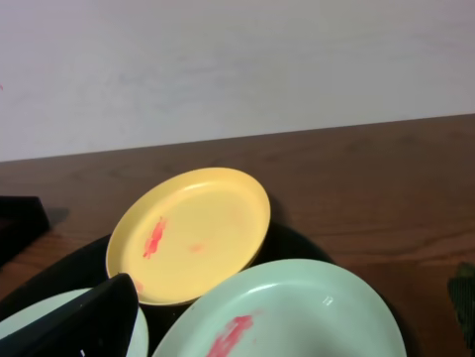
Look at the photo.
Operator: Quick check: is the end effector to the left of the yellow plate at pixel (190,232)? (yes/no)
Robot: no
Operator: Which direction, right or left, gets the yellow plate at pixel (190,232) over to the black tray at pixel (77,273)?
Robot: left
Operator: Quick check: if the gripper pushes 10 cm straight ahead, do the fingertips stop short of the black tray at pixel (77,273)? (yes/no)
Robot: yes
